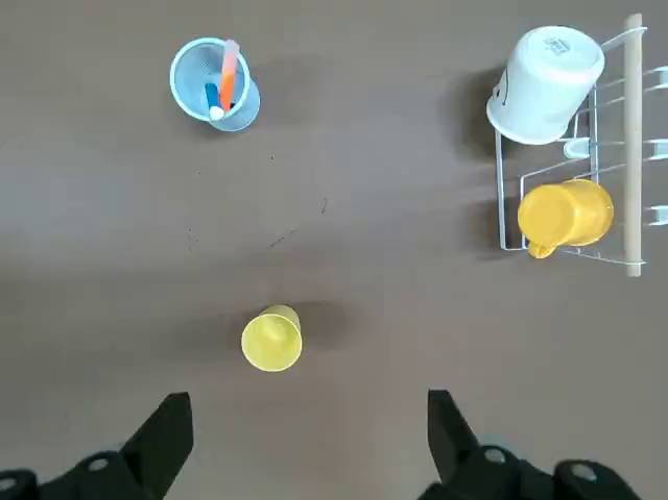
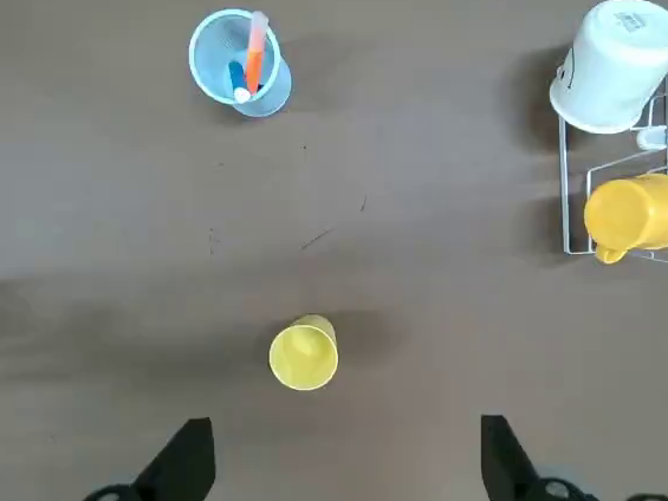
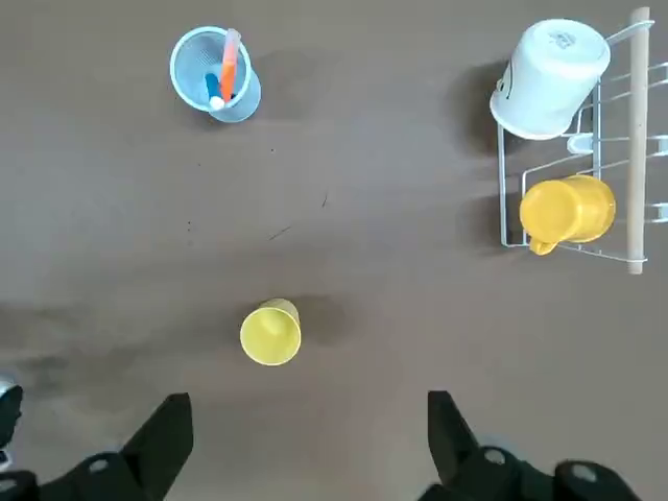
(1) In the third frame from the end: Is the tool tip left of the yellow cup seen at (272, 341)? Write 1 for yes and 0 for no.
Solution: 0
